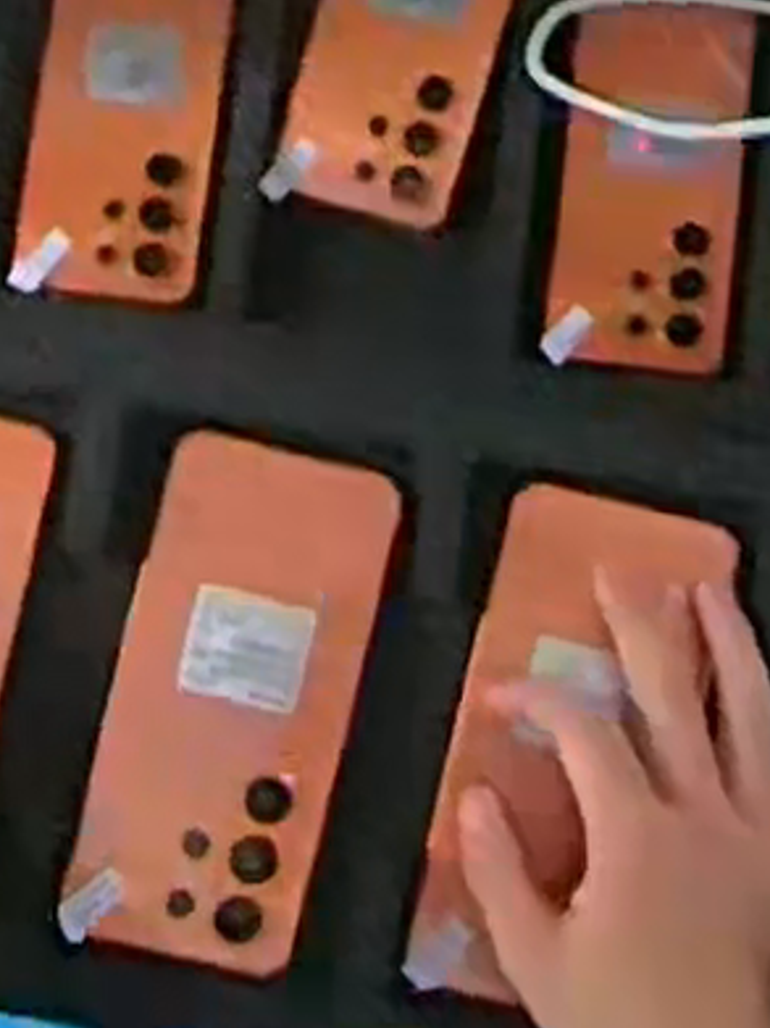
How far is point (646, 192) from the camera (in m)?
0.831
